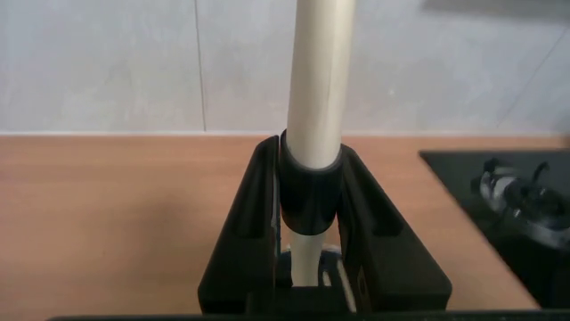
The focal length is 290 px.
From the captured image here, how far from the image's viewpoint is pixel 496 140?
802mm

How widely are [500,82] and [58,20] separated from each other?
0.990m

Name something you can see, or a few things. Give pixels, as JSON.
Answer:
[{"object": "flat black glass cooktop", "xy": [463, 193]}]

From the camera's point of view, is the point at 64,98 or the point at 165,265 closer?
the point at 165,265

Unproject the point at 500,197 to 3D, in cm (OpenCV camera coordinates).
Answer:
(47.7, 7.2, 62.5)

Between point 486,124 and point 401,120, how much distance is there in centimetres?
27.5

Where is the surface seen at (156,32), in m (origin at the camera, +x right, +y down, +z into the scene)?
(-0.233, -0.245, 0.541)

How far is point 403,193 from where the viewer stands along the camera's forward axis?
0.616m

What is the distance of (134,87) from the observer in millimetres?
602

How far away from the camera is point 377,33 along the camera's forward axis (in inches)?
24.19

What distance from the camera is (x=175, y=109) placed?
65.2cm

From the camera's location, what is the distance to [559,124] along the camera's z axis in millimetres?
850

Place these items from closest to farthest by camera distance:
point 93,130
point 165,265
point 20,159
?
1. point 165,265
2. point 20,159
3. point 93,130

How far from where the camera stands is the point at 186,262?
42.1 cm

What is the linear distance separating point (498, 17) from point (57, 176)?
3.092 ft

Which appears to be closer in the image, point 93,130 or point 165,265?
point 165,265

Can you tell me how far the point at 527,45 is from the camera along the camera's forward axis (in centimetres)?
66.1
